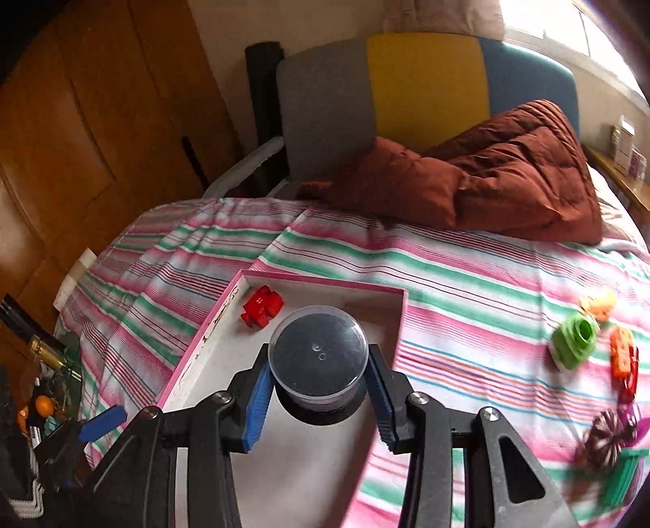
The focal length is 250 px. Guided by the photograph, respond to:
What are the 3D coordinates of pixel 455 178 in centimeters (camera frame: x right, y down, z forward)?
(18.6, -14.3, 28.2)

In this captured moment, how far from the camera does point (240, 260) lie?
0.352 m

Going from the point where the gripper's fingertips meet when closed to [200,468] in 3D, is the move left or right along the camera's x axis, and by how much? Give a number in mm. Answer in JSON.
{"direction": "left", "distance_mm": 32}

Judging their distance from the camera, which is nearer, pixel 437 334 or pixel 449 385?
pixel 449 385

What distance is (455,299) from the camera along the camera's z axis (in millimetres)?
230

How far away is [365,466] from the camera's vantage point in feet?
0.413

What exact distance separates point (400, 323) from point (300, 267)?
0.157 m

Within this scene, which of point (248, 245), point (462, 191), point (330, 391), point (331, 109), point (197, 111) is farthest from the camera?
point (197, 111)

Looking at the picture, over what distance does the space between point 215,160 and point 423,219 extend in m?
1.239

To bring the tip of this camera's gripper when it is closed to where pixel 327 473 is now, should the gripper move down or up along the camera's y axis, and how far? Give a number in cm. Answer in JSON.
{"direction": "down", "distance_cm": 10.7}

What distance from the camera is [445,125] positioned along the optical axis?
595 millimetres

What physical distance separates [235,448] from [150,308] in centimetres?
37.5

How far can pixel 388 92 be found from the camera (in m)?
0.606

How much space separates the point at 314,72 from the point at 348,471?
1.037m

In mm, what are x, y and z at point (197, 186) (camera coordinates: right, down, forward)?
(-613, -490, 1088)

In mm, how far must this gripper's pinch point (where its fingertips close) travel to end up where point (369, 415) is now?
90

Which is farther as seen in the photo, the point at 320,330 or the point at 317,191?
the point at 317,191

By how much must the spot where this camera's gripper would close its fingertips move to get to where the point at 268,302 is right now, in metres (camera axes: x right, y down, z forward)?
(-0.054, -0.017, 0.130)

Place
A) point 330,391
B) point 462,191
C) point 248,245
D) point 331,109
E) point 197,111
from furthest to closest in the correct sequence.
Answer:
point 197,111
point 331,109
point 248,245
point 462,191
point 330,391

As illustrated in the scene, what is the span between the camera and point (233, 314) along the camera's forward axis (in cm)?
27.5

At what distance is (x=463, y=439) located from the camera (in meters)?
0.062

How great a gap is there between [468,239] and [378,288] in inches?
6.38

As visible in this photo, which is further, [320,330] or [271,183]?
[271,183]

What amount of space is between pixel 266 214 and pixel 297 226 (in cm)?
9.1

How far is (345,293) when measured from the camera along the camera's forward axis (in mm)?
243

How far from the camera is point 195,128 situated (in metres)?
0.975

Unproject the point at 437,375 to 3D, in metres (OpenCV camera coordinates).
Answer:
(0.101, 0.078, 0.185)
